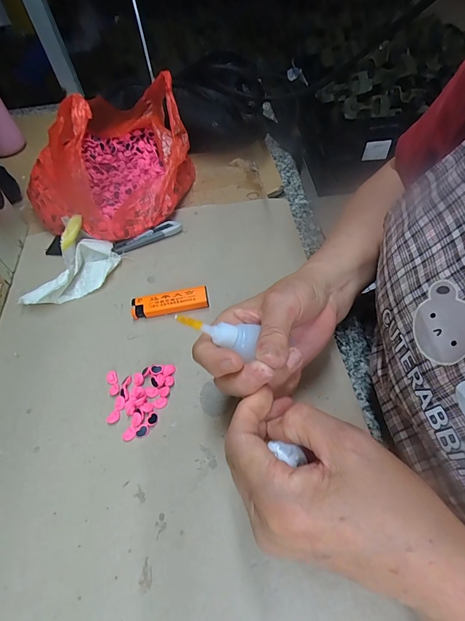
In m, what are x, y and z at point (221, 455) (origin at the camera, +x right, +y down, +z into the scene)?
(-0.009, 0.118, 0.269)

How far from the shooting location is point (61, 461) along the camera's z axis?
0.281 metres

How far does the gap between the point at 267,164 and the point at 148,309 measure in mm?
312

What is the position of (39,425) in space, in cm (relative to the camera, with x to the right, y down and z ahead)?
(-17.5, 10.5, 30.1)

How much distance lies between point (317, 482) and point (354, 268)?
0.198 metres

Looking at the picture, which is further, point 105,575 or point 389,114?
point 389,114

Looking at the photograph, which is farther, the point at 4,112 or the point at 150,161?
the point at 4,112

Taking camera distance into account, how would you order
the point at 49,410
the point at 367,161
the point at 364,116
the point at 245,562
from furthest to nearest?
the point at 367,161
the point at 364,116
the point at 49,410
the point at 245,562

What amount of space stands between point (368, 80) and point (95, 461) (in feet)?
5.378

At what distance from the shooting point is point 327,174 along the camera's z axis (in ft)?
4.953

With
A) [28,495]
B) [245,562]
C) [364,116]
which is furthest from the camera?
[364,116]

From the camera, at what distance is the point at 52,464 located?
281 millimetres

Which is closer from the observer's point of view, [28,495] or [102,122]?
[28,495]

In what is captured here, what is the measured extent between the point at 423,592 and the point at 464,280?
155 mm

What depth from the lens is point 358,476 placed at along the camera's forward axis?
0.498 feet

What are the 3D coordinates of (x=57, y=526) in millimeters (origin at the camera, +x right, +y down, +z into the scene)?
(-134, 165, 254)

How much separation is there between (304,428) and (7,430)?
0.912 ft

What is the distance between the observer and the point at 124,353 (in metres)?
0.334

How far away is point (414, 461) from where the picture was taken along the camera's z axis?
23.4 cm

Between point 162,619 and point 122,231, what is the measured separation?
1.151 feet

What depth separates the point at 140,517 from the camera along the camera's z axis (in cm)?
25.0

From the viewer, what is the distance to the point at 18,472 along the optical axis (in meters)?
0.280

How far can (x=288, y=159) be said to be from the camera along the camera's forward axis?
51.6cm
